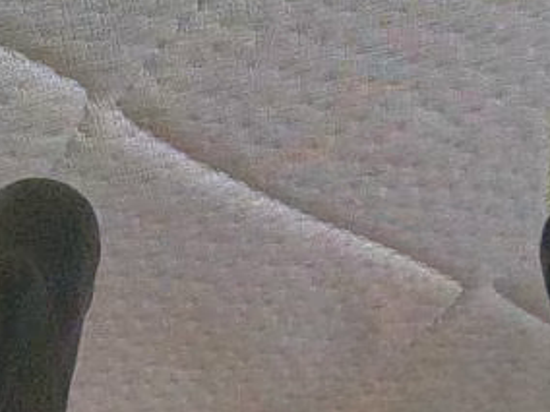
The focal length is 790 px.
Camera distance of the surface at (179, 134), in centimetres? 14cm
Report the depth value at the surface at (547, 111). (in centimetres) 16cm
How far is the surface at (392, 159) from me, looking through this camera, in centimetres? 16cm
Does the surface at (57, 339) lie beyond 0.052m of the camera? yes
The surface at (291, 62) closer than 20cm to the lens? yes
